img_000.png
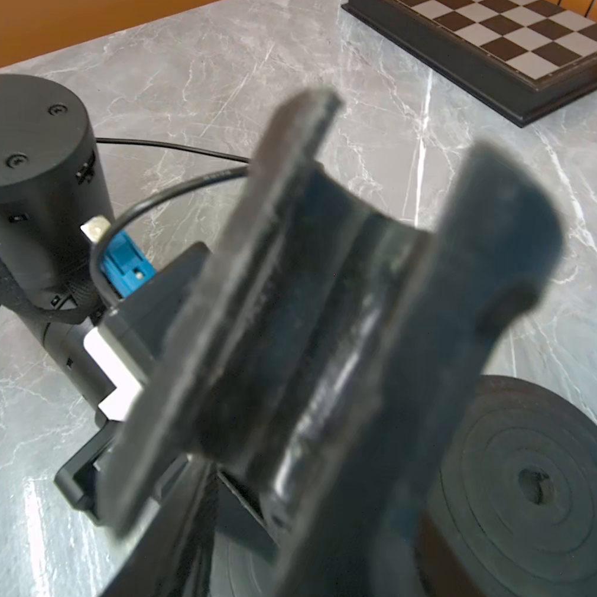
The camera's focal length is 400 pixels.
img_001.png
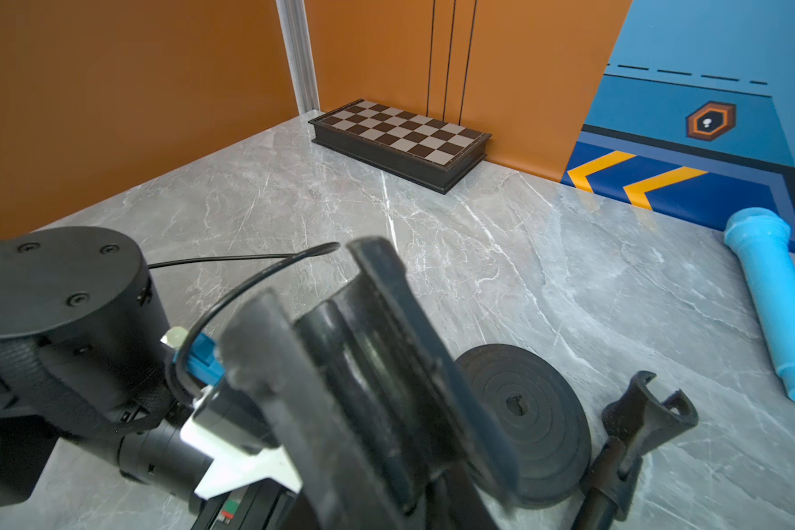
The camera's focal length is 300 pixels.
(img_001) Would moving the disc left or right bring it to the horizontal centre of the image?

left

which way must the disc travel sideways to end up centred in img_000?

left

